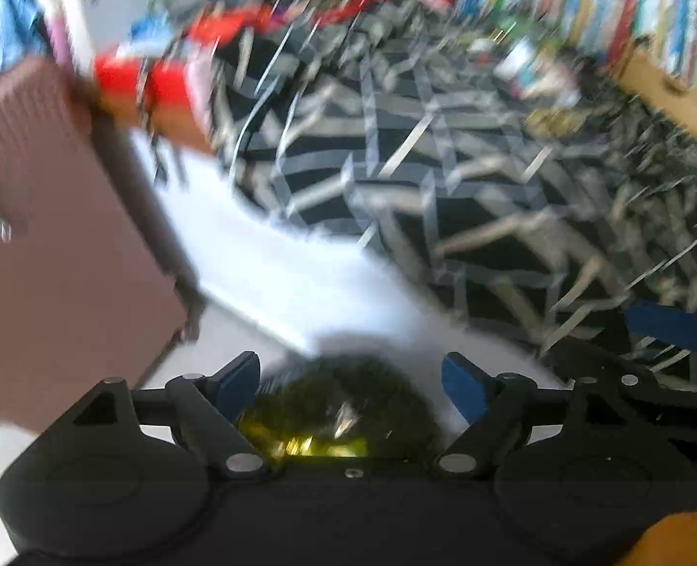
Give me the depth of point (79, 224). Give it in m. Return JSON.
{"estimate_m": 0.47}
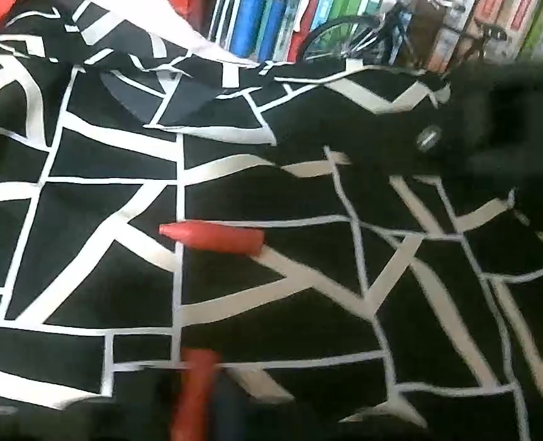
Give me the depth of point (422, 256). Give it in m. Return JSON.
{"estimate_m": 0.23}
